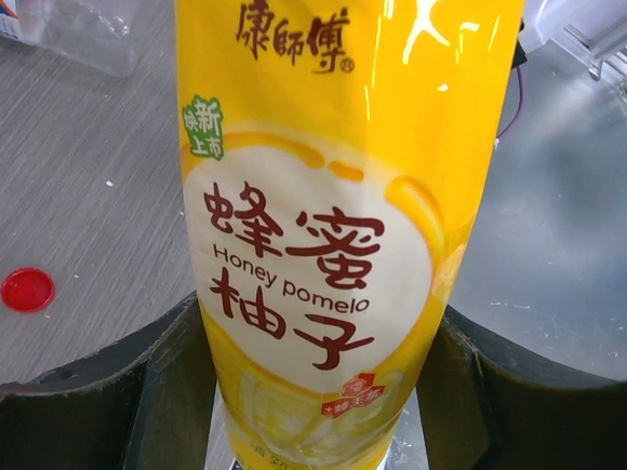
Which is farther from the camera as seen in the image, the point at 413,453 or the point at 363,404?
the point at 413,453

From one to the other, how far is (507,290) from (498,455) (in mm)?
444

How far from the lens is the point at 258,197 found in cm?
7.6

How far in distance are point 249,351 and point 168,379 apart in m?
0.018

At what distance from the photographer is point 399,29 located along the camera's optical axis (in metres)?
0.060

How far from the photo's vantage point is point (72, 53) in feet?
1.161

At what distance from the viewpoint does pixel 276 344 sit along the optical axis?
91 mm

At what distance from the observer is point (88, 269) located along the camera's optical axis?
0.331 meters

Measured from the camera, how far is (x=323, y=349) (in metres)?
0.088

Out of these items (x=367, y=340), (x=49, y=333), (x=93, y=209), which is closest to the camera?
(x=367, y=340)

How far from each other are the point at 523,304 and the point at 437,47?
480 millimetres

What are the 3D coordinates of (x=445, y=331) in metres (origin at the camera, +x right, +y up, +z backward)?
(0.032, -0.023, -0.101)

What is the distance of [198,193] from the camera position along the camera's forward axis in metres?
0.084

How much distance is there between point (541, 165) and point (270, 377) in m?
0.561

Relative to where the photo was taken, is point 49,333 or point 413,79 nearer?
point 413,79

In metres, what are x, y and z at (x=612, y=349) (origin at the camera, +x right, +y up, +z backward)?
(0.368, -0.141, -0.505)

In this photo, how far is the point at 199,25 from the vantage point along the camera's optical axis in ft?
0.233

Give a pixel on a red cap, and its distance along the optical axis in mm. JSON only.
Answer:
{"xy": [26, 287], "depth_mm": 307}
